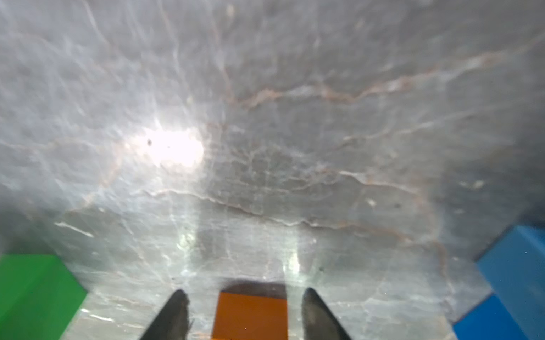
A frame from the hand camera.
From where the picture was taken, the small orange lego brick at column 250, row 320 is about 10.2 centimeters away.
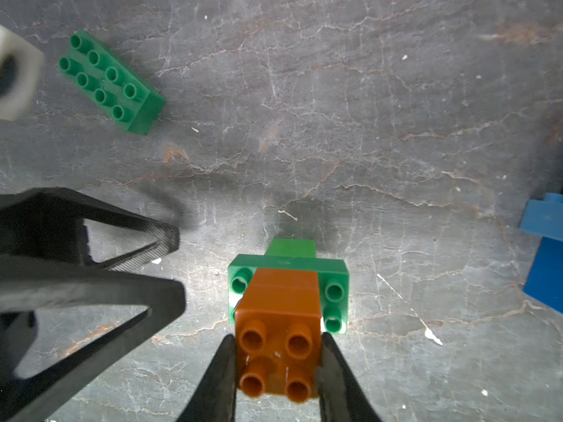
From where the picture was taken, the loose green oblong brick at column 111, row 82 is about 15.6 centimeters away.
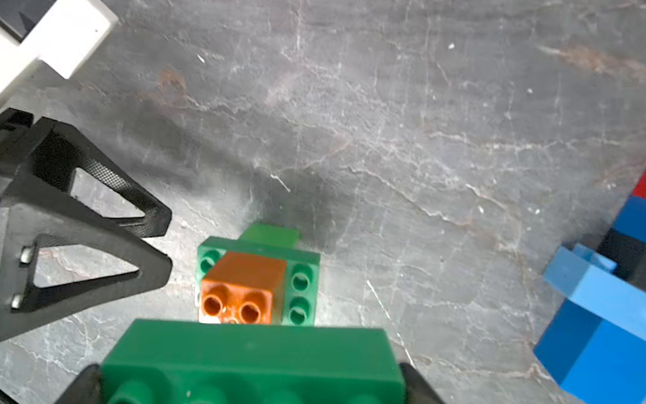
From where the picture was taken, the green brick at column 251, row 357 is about 9.1 centimeters away.
